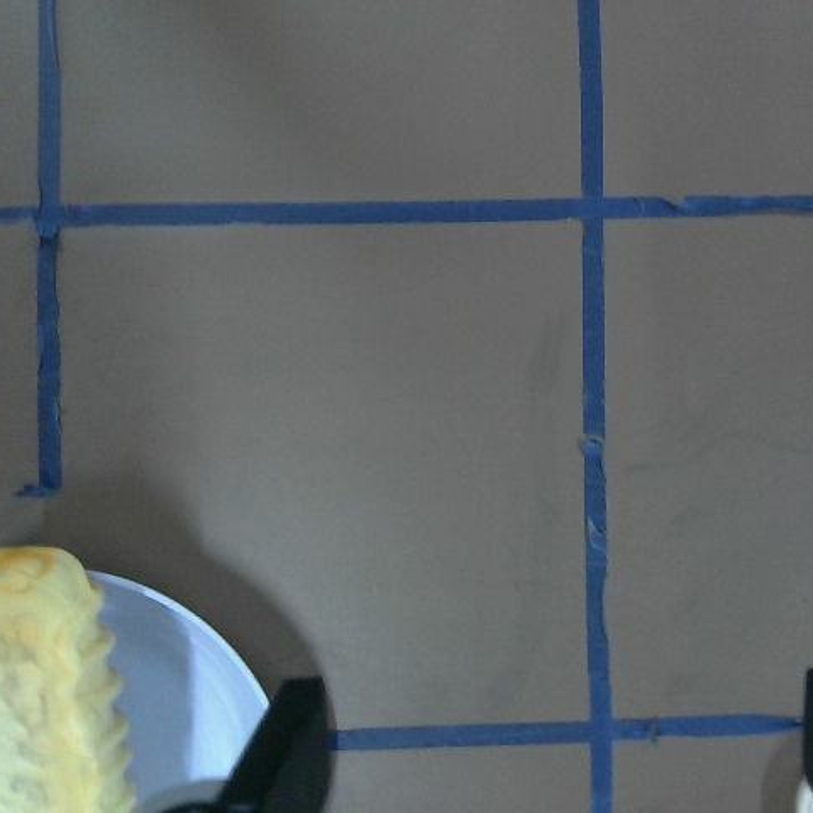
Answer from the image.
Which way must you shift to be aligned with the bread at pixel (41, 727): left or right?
That's left.

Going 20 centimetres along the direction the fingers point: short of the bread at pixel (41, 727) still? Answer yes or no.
no

